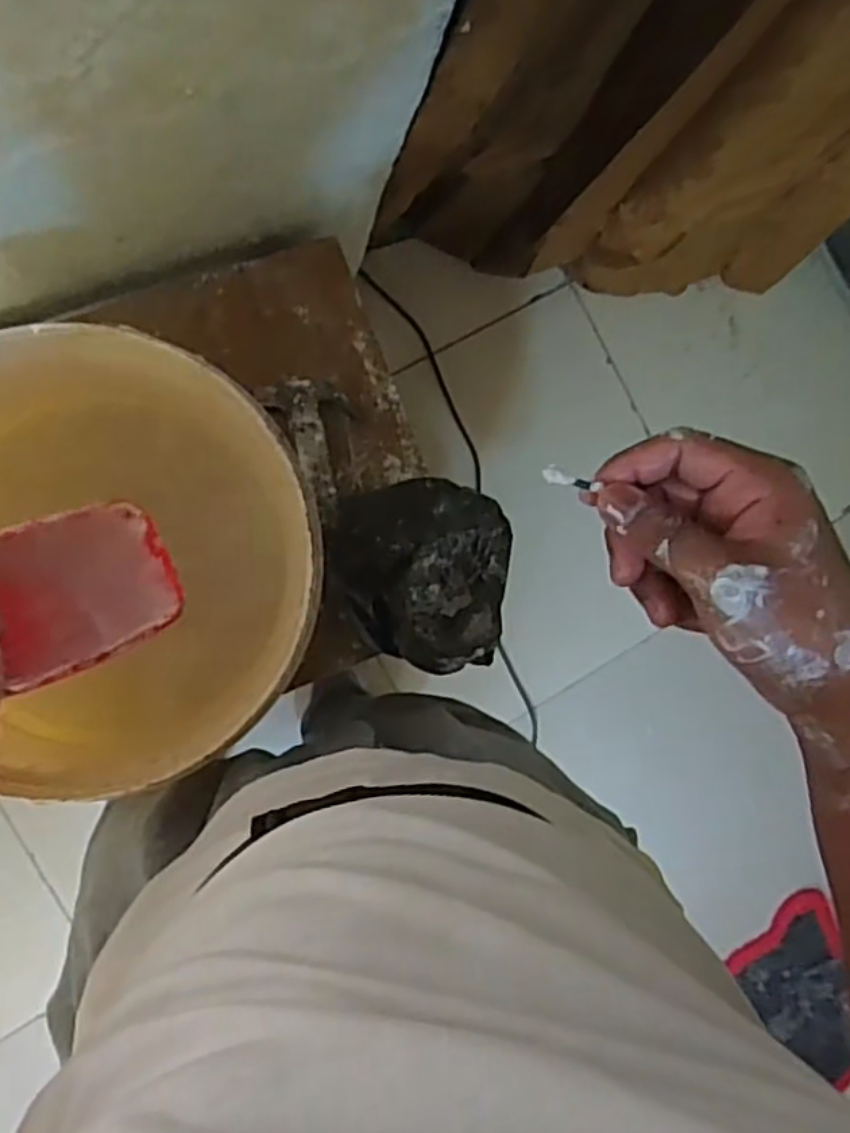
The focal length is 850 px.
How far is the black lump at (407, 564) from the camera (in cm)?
86.5
